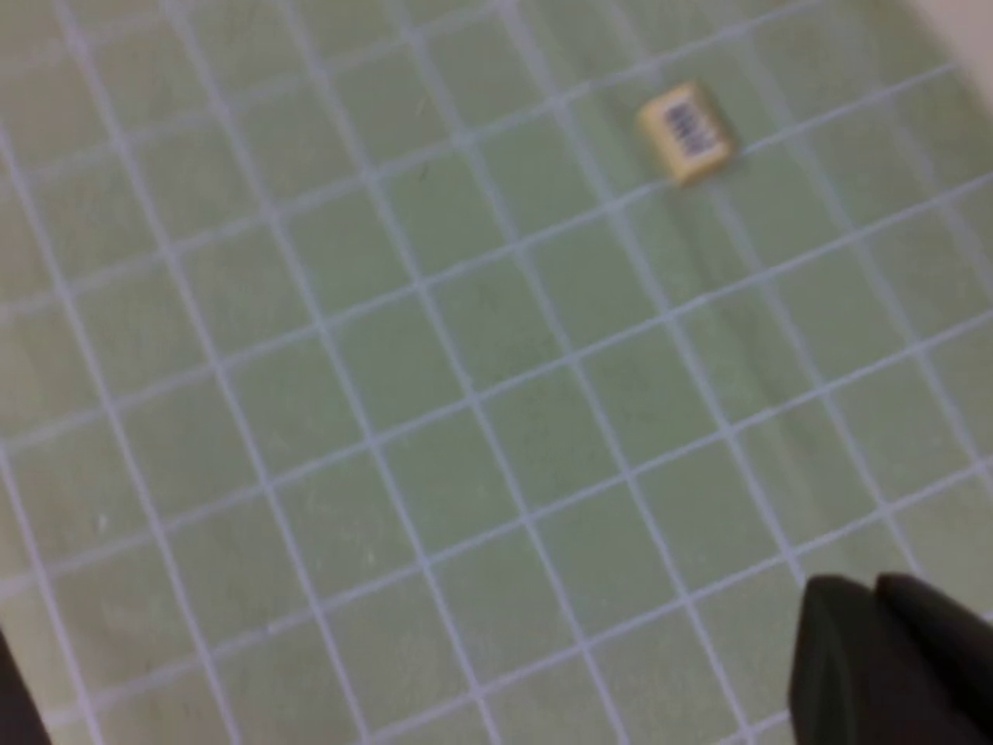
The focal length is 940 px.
The physical width of the small yellow-tan eraser comes out to 30 mm.
